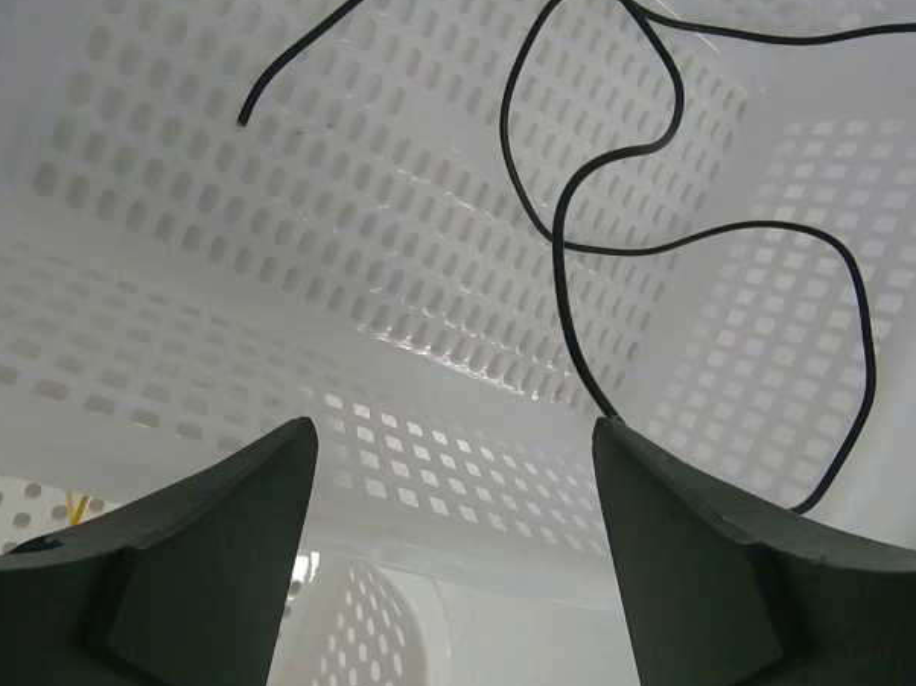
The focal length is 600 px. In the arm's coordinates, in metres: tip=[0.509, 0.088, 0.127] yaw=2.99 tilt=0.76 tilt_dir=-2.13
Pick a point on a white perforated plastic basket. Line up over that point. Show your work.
White perforated plastic basket: at (192, 279)
Where the gripper would land: (368, 359)
Gap right in the image ≈ -0.064 m
Gap up in the image ≈ 0.033 m
Image right, in the arm's axes = (cos(yaw), sin(yaw)) = (cos(2.99), sin(2.99)) = (-0.989, 0.151)
Image up, in the arm's axes = (-sin(yaw), cos(yaw)) = (-0.151, -0.989)
Move = gap right * image right + gap up * image up = -0.064 * (-0.989, 0.151) + 0.033 * (-0.151, -0.989) = (0.058, -0.042) m
Goal = tip + move = (0.509, 0.088) + (0.058, -0.042) = (0.567, 0.046) m
Distance to move = sqrt(0.058^2 + (-0.042)^2) = 0.072 m
Already lined up (within 0.02 m)? 0.072 >= 0.02, so no
